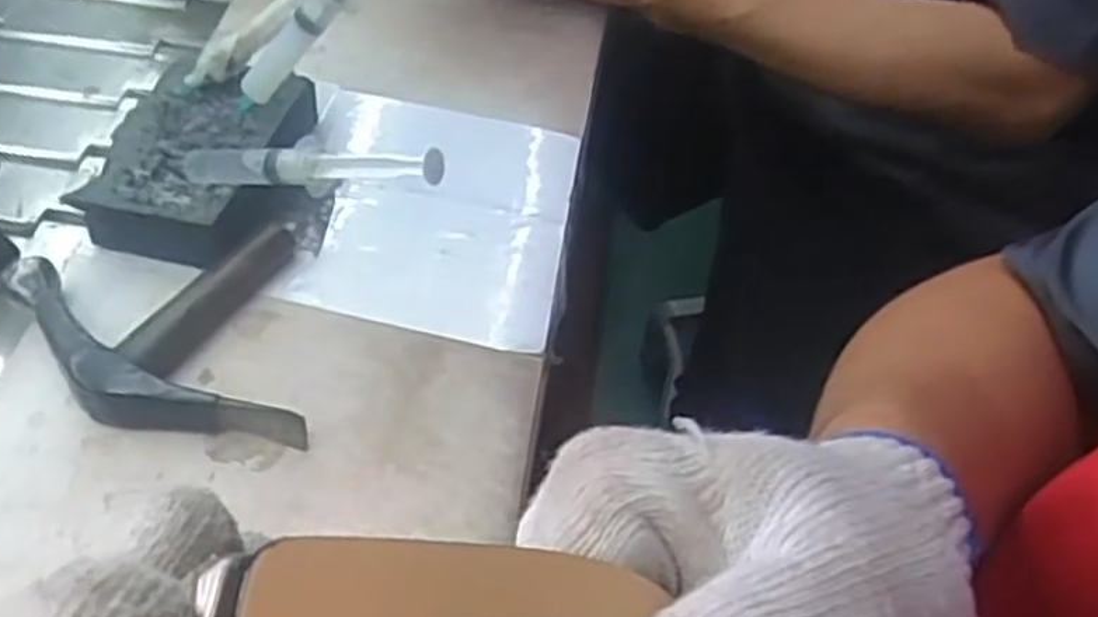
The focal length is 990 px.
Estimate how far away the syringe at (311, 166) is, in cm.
46.5
